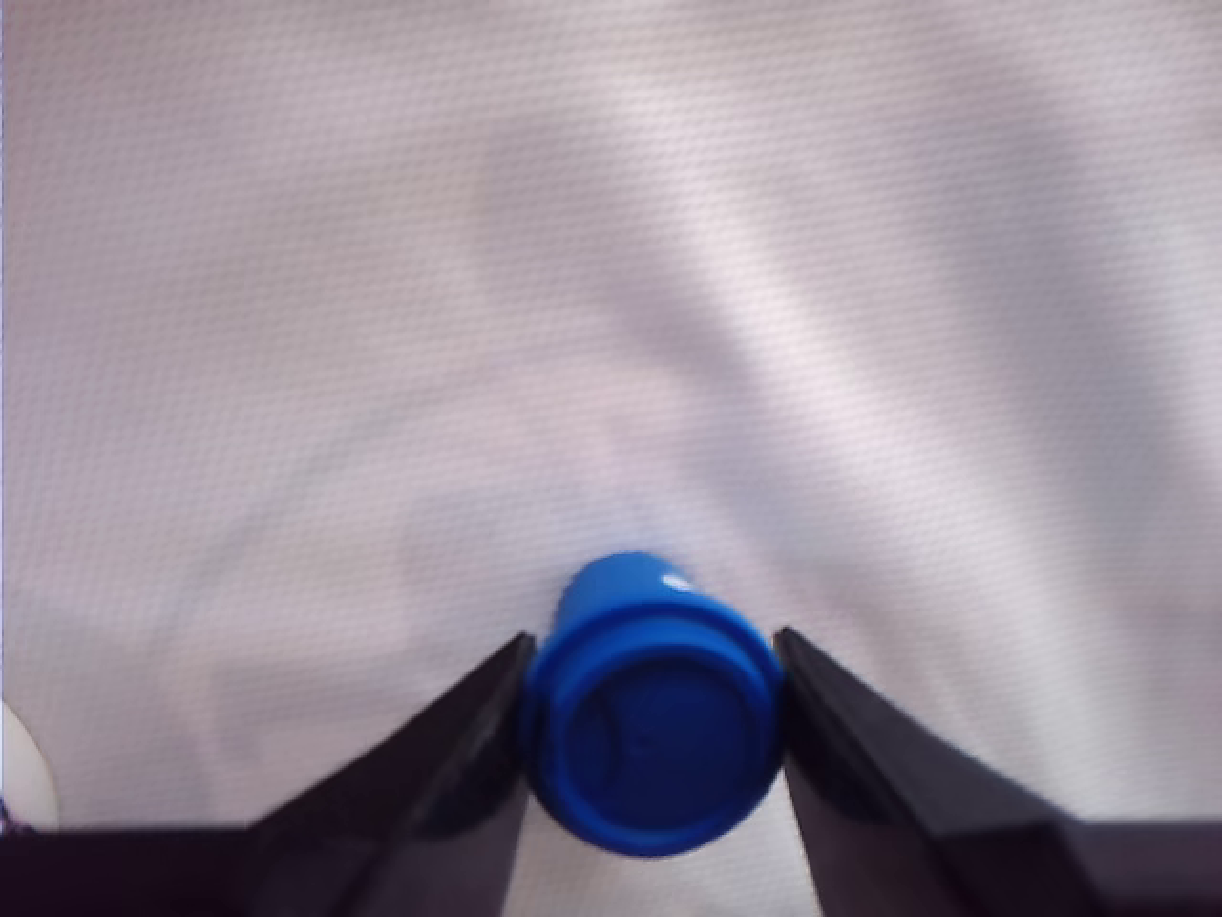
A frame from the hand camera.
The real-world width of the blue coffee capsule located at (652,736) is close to 3.4 centimetres.
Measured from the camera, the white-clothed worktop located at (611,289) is 14.1 centimetres away.
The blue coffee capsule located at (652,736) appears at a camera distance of 10.7 centimetres.
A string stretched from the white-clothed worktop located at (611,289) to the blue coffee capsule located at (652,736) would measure 7.1 centimetres.
